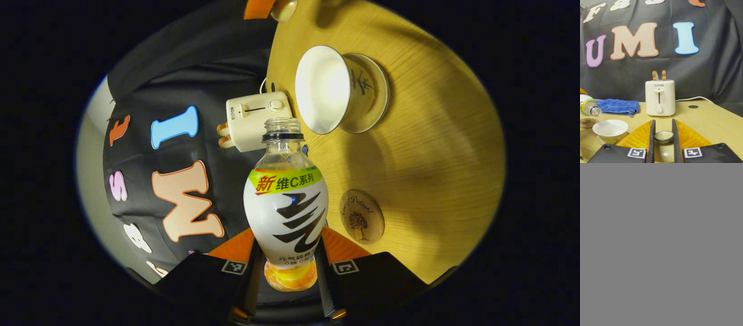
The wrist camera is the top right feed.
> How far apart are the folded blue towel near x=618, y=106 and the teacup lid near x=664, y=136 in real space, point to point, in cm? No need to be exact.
I get 44 cm.
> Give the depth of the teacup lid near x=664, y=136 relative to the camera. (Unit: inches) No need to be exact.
It's about 4 in away.
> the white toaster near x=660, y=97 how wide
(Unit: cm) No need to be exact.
It's about 13 cm across.
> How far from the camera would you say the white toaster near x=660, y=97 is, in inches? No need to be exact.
The white toaster near x=660, y=97 sits about 17 in away.
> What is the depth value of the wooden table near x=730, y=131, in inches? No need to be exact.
9 in from the camera.
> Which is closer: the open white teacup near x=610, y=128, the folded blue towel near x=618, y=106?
The open white teacup is in front.
